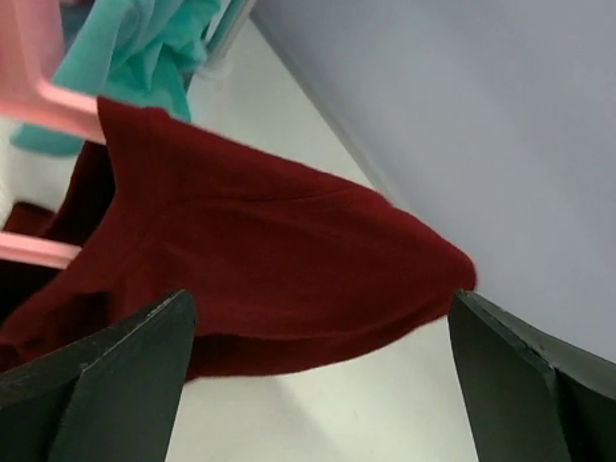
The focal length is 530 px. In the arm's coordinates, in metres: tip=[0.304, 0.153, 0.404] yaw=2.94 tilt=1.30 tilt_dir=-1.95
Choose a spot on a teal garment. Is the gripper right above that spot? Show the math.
Teal garment: pixel (140, 37)
Where the gripper would land: (83, 399)
Offset right in the image ≈ -0.033 m (measured parallel to the ground, though from here the point appears right of the landing spot)
Offset up in the image ≈ 0.240 m
Image right, in the arm's axes = (cos(yaw), sin(yaw)) = (cos(2.94), sin(2.94)) = (-0.980, 0.200)
Image up, in the arm's axes = (-sin(yaw), cos(yaw)) = (-0.200, -0.980)
Move = offset right × image right + offset up × image up = -0.033 × (-0.980, 0.200) + 0.240 × (-0.200, -0.980) = (-0.016, -0.242) m
Goal = tip + move = (0.304, 0.153) + (-0.016, -0.242) = (0.288, -0.089) m
Distance to move = √((-0.016)² + (-0.242)²) = 0.243 m
Lined up (within 0.02 m)? 0.243 ≥ 0.02, so no
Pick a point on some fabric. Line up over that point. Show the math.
Fabric: pixel (307, 275)
Where the gripper would land: (83, 399)
Offset right in the image ≈ 0.037 m
Offset up in the image ≈ 0.033 m
Image right, in the arm's axes = (cos(yaw), sin(yaw)) = (cos(2.94), sin(2.94)) = (-0.980, 0.200)
Image up, in the arm's axes = (-sin(yaw), cos(yaw)) = (-0.200, -0.980)
Move = offset right × image right + offset up × image up = 0.037 × (-0.980, 0.200) + 0.033 × (-0.200, -0.980) = (-0.043, -0.025) m
Goal = tip + move = (0.304, 0.153) + (-0.043, -0.025) = (0.261, 0.128) m
Distance to move = √((-0.043)² + (-0.025)²) = 0.050 m
Lined up before moving (within 0.02 m)? 0.050 ≥ 0.02, so no
